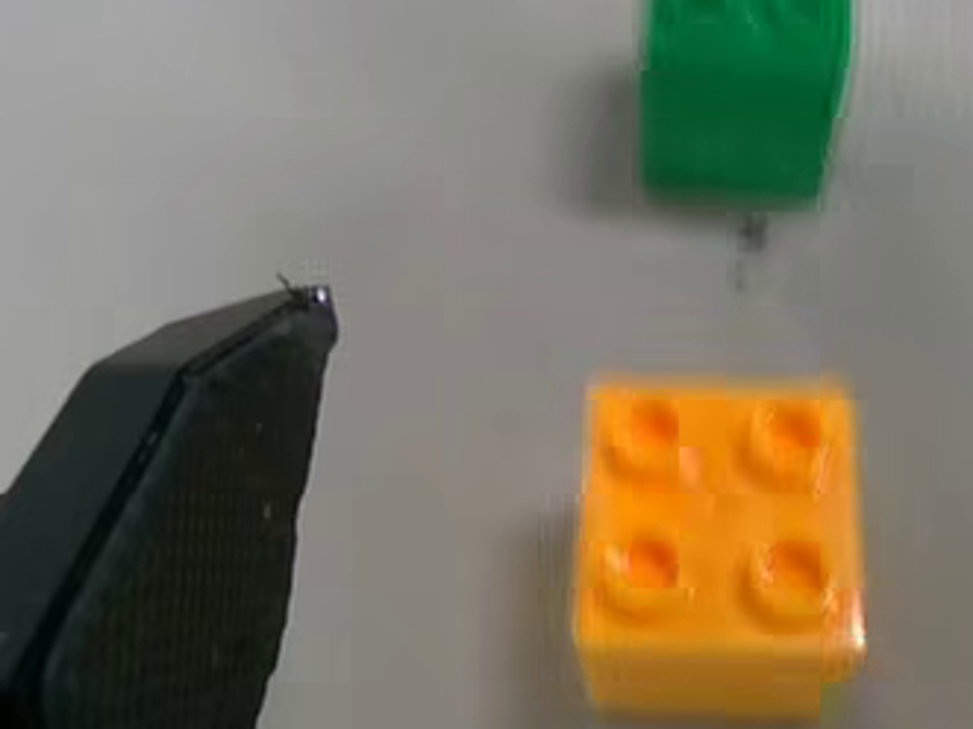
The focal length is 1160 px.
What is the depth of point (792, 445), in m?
0.128
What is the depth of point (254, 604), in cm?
8.1
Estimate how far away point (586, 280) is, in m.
0.182
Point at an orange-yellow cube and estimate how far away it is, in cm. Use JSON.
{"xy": [721, 524], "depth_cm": 12.4}
